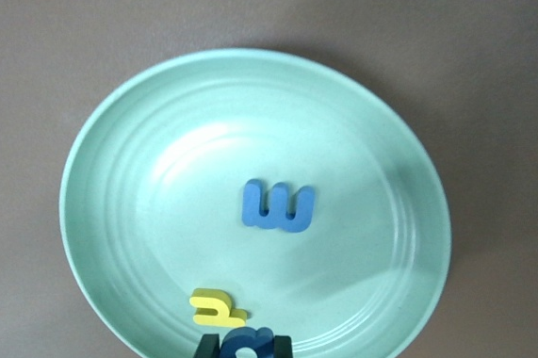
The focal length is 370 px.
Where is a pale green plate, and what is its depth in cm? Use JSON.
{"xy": [154, 187], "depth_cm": 20.2}
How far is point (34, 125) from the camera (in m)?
0.199
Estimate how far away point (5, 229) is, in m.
0.232
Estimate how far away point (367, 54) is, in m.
0.163
